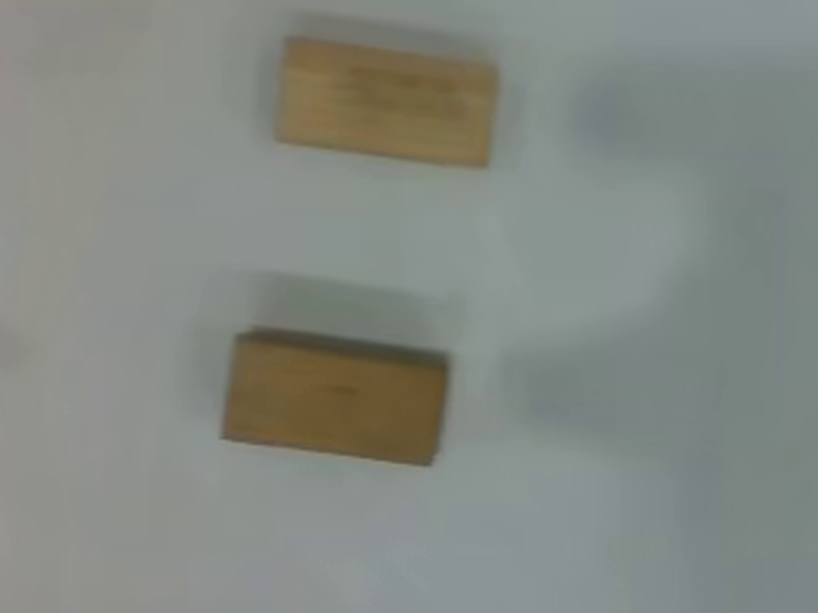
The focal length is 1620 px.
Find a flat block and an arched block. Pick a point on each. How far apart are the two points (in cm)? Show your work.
Flat block: at (387, 102), depth ≈ 47.6 cm
Arched block: at (337, 398), depth ≈ 46.6 cm
Gap across the image ≈ 8.8 cm
Depth gap = 47.6 − 46.6 = 1.0 cm
Total distance = √(gap across the image² + depth gap²) = √(8.8² + 1.0²) = 8.9 cm
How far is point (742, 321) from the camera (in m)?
0.502
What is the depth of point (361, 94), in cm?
47.6
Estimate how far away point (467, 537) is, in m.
0.501
